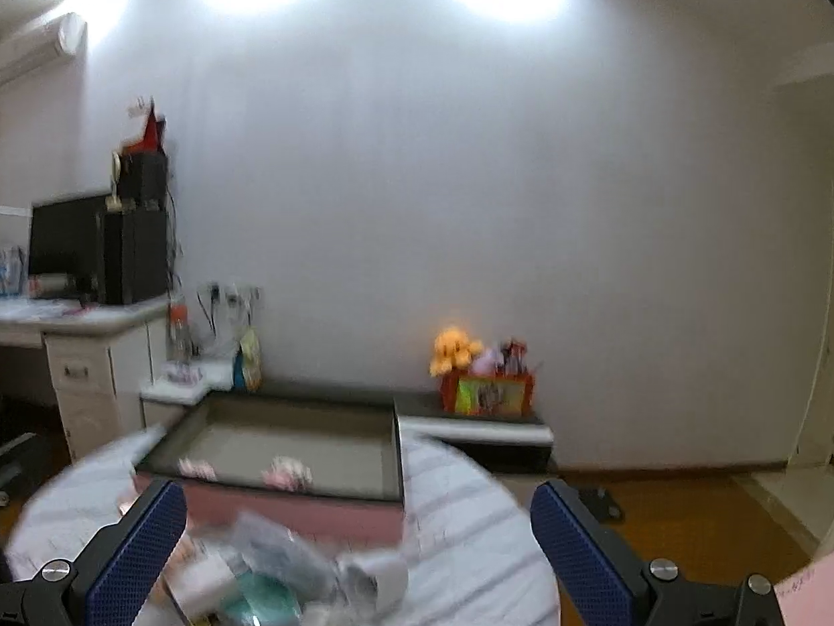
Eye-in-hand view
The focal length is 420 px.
distance from camera to the plush toy seen at [455, 352]? Reply in plain English. 4.6 ft or so.
How wide must the gripper open to fit around the plush toy seen at [455, 352]? Reply in plain English. roughly 0.6 ft
